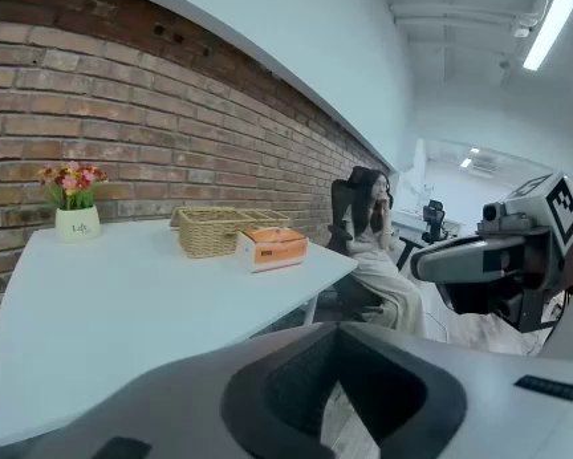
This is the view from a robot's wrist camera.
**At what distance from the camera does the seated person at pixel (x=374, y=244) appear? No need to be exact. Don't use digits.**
One hundred seventeen centimetres

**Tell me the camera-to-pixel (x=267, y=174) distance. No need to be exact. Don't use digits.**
One hundred four centimetres

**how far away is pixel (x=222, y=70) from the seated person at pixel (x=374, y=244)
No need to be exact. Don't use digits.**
One hundred twenty centimetres

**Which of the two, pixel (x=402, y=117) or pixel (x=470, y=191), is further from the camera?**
Pixel (x=470, y=191)

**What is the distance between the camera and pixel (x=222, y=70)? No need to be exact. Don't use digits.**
Sixty-eight centimetres

